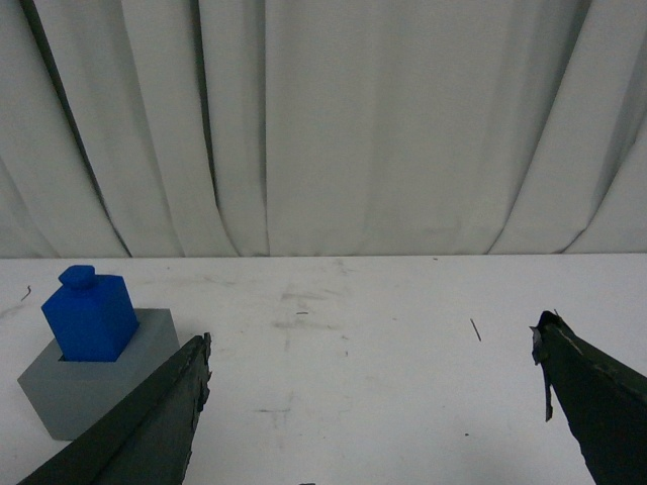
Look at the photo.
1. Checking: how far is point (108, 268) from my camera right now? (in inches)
It's about 23.3 in away.
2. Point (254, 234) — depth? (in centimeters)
It's 58.2 cm away.
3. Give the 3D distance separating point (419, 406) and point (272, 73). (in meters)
About 0.375 m apart.
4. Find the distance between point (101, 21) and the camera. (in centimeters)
Its depth is about 41.4 cm.
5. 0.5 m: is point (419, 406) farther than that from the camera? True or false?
False
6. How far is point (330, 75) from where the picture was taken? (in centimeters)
The camera is 44.2 cm from point (330, 75).
